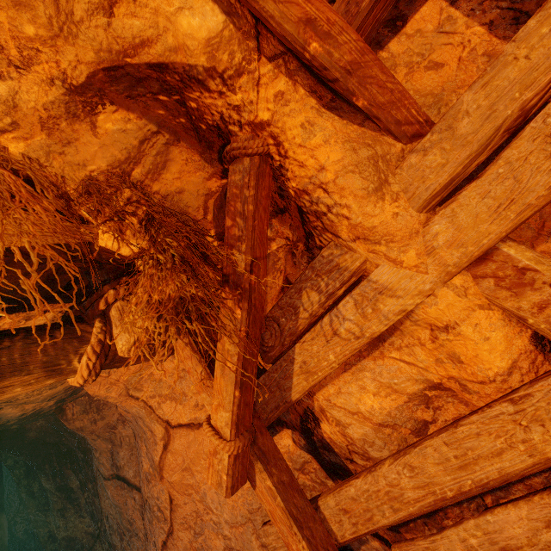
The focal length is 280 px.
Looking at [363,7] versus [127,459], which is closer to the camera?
[363,7]

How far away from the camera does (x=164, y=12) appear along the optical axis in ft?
3.50

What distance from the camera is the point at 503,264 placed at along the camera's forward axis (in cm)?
112

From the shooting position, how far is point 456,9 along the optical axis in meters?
1.29

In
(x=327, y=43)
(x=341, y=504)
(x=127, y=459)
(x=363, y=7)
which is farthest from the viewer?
(x=127, y=459)

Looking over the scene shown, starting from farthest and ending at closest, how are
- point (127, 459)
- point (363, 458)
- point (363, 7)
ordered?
point (127, 459), point (363, 458), point (363, 7)

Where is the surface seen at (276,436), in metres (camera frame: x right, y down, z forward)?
(0.01, 1.24, 2.12)

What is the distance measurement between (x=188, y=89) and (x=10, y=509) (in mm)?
10032

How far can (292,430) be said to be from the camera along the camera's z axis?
2.03 metres

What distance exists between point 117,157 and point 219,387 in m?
1.35

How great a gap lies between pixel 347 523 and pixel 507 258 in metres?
1.49

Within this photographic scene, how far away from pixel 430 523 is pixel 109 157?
257cm

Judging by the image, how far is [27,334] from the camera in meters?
1.46

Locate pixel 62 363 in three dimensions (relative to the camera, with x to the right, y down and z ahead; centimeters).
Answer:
(-119, 49, 154)

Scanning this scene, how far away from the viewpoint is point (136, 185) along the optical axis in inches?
59.7

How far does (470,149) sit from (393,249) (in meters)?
0.48

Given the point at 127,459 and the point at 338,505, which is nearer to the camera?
the point at 338,505

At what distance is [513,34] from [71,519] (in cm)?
741

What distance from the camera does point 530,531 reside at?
40.3 inches

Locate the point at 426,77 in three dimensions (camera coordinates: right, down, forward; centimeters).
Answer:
(73, -95, 133)

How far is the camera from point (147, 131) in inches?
59.4

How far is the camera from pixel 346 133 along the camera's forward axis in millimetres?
1290

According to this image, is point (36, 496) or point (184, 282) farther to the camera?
point (36, 496)
